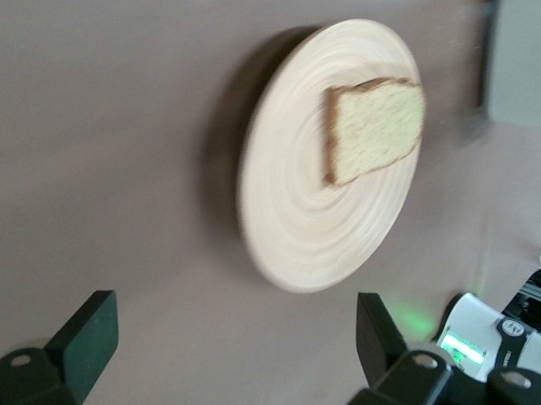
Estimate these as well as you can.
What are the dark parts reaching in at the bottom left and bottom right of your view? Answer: The gripper's fingers
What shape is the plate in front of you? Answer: Round
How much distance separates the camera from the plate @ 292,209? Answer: 446 mm
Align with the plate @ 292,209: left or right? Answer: right
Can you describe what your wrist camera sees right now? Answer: A slice of bread sits on a round, pale plate on a plain greyish surface. Two dark gripper fingers reach in from the bottom of the view, and a white and black device with a glowing green light is at the lower right. Part of a pale grey-green object shows at the upper right.
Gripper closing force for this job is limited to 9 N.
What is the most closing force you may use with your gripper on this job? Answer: 9 N
